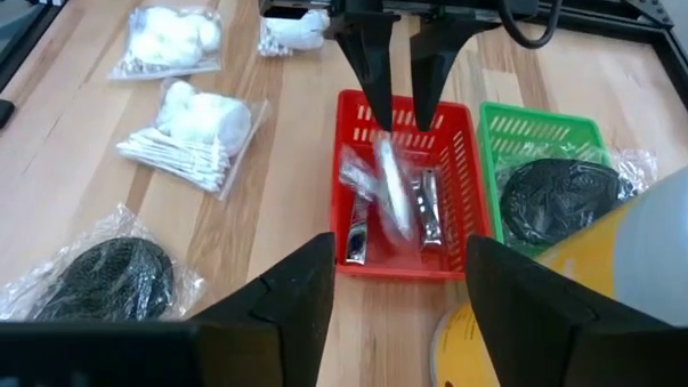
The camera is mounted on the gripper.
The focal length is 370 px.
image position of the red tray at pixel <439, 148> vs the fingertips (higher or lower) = Higher.
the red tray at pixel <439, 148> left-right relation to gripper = Right.
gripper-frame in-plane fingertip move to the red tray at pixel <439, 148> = Right: 58 mm; down: 36 mm.
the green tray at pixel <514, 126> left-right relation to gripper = Right.
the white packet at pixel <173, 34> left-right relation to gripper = Left.
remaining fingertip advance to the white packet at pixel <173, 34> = 283 mm.
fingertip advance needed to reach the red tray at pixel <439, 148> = 240 mm.
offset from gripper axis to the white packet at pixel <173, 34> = Left: 196 mm; up: 65 mm.
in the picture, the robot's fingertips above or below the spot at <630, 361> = Above.
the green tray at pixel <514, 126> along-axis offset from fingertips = 241 mm.
